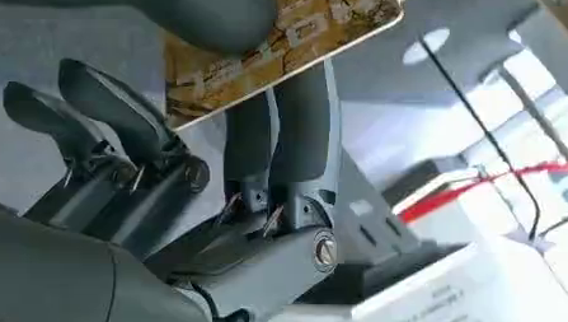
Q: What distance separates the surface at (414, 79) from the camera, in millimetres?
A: Close to 3196 mm.
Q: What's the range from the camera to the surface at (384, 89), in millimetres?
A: I'd estimate 3099 mm.
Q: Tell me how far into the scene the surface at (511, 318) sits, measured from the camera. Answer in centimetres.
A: Close to 427.4 cm.
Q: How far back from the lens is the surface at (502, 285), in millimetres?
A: Looks like 4271 mm.
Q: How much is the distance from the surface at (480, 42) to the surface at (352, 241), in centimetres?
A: It's about 254.7 cm.
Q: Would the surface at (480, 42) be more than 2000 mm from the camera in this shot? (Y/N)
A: Y
